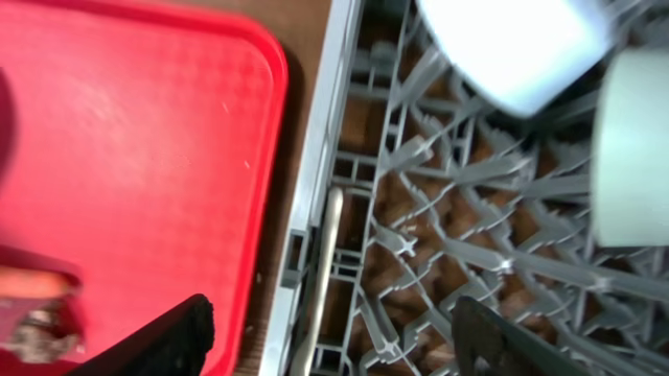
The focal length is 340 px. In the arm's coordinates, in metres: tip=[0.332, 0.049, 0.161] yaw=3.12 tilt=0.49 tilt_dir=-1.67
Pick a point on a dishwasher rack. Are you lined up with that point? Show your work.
Dishwasher rack: pixel (452, 150)
Where the gripper would land: (323, 249)
Error right in the picture: about 0.097 m
Error up in the picture: about 0.073 m
Picture right, in the arm's axes = (cos(yaw), sin(yaw)) = (cos(3.12), sin(3.12)) = (-1.000, 0.022)
Picture up, in the arm's axes = (-sin(yaw), cos(yaw)) = (-0.022, -1.000)
Move = error right * picture right + error up * picture up = 0.097 * (-1.000, 0.022) + 0.073 * (-0.022, -1.000) = (-0.099, -0.071) m
New position = tip + move = (0.332, 0.049) + (-0.099, -0.071) = (0.233, -0.022) m
Length of the move = sqrt((-0.099)^2 + (-0.071)^2) = 0.122 m
Lined up (within 0.02 m)? 0.122 >= 0.02, so no
